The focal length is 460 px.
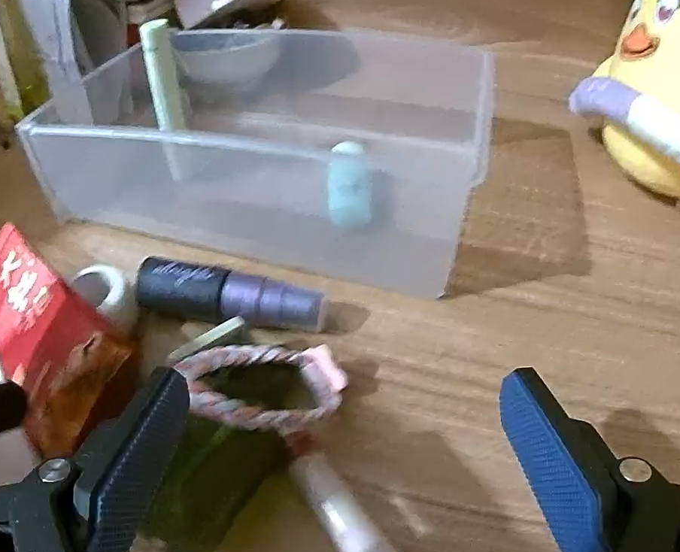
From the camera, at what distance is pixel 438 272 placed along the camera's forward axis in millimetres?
210

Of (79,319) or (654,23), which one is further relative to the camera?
(654,23)

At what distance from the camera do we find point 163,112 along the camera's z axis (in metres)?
0.256

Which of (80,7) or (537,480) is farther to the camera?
(80,7)

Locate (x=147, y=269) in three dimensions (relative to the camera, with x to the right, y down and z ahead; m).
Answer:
(-0.090, -0.002, 0.204)

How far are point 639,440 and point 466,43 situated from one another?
0.349 meters

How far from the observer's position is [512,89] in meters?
0.383

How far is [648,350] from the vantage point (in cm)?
19.2

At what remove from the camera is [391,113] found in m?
0.322

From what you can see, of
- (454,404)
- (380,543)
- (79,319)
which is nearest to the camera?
(380,543)

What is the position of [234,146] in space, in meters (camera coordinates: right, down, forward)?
(-0.045, -0.055, 0.189)

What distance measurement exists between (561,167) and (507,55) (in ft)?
0.444

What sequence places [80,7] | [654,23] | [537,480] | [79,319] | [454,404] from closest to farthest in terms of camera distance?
[537,480] < [79,319] < [454,404] < [654,23] < [80,7]

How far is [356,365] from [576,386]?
99mm

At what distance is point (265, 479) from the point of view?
162mm

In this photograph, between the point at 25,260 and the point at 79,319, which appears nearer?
the point at 79,319

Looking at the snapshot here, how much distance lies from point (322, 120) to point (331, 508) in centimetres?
28.1

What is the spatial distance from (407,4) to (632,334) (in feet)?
1.074

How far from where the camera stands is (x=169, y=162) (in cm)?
20.9

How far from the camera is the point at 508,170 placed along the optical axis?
29.8 cm

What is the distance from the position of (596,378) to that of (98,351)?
0.208 metres

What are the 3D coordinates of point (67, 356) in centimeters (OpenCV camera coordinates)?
(-10.3, 3.1, 15.3)

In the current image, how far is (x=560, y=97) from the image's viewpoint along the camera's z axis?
0.371 metres
